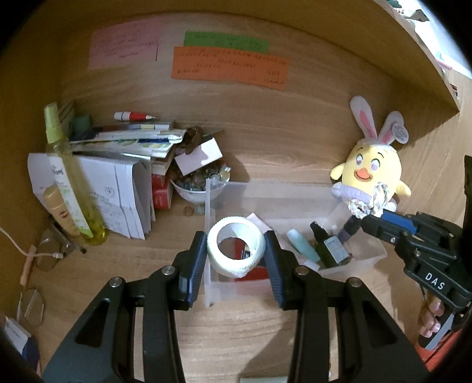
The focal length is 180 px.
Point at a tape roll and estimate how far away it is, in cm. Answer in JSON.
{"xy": [239, 228], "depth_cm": 12.6}
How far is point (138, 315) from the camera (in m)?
0.16
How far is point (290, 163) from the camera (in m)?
0.41
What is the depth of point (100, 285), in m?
0.17
